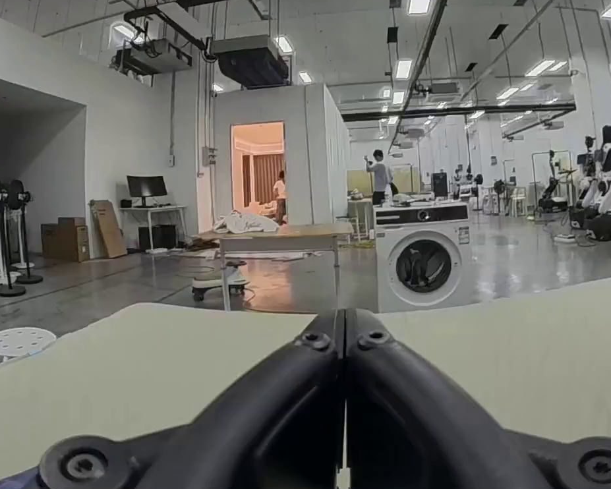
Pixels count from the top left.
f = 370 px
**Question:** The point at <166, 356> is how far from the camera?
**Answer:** 933 millimeters

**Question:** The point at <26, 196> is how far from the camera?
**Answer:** 3509 millimeters

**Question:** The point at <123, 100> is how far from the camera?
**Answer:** 5679 millimeters

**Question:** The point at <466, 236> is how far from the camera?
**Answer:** 2163 millimeters

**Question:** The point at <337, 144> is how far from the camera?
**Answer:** 7815 millimeters

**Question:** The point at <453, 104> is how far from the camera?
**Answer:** 8097 millimeters

